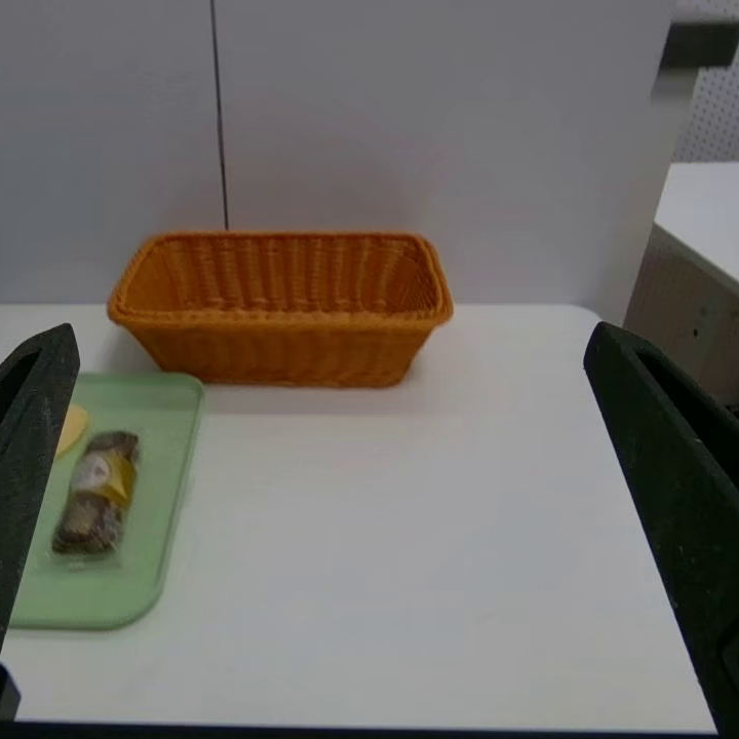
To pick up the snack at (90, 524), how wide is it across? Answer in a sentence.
The physical width of the snack at (90, 524) comes out to 42 millimetres.
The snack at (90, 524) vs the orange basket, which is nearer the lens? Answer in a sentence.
Of the snack at (90, 524) and the orange basket, the camera is closer to the snack.
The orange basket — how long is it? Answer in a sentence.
The longest side of the orange basket is approximately 284 millimetres.
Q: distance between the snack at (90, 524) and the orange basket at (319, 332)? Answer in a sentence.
From the snack at (90, 524) to the orange basket at (319, 332) it is 231 millimetres.
